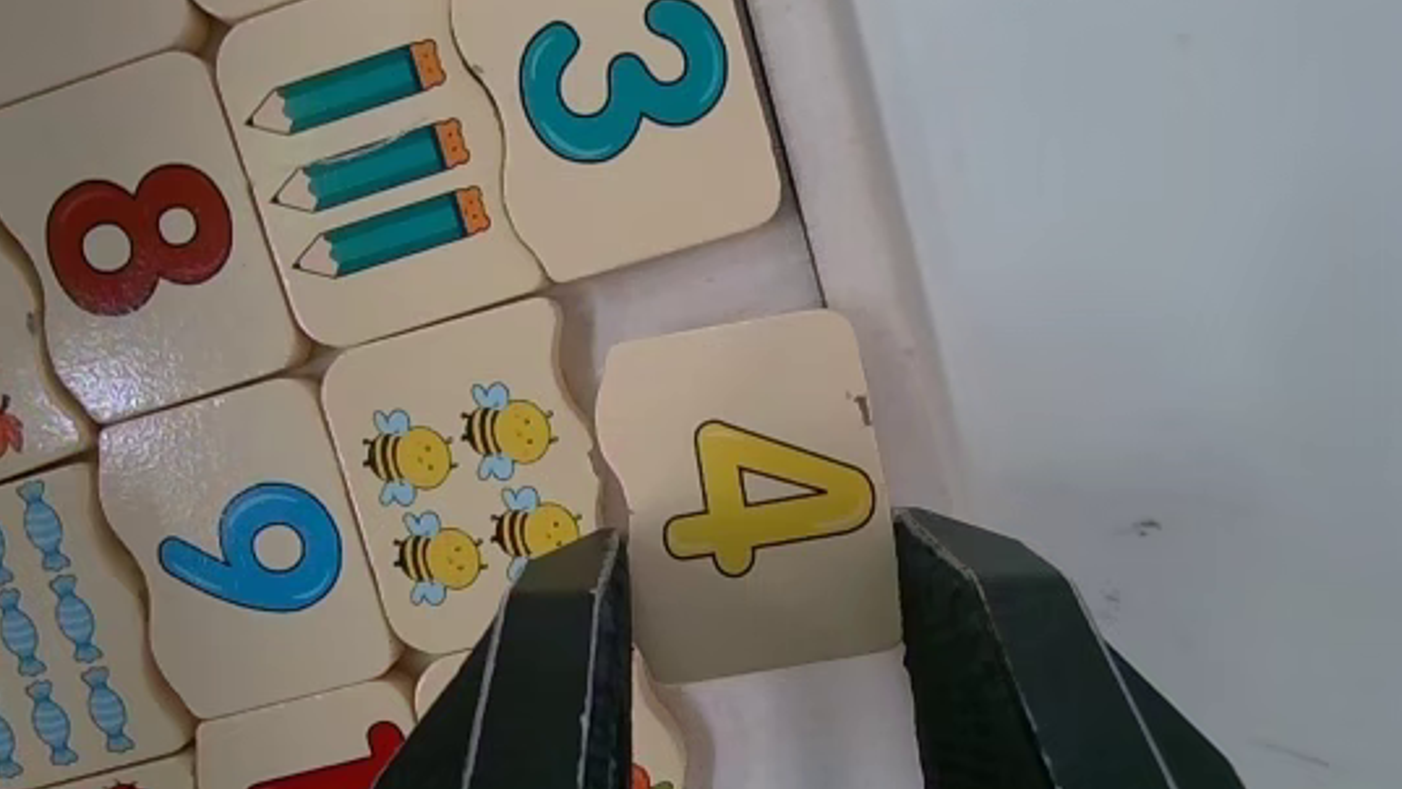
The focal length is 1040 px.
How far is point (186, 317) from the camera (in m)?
0.115
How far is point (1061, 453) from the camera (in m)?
0.113
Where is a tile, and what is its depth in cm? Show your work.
Location: (118, 181)
Endpoints: (81, 84), (194, 396)
Size in pixels = sqrt((194 - 81)^2 + (396 - 84)^2) = 332 px
Physical size ≈ 3.6 cm
Depth = focal length * physical size / size in pixels = 1040 * 3.6 / 332 = 11.3 cm
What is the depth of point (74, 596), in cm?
12.2
